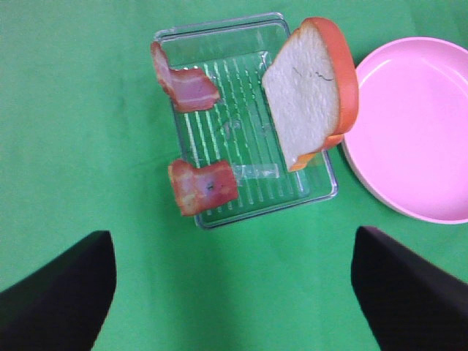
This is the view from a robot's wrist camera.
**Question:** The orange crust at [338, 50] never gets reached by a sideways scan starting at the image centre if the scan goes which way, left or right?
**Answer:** left

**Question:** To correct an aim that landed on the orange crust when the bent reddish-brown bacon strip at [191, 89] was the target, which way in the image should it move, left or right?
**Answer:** left

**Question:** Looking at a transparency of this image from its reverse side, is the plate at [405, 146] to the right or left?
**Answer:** left

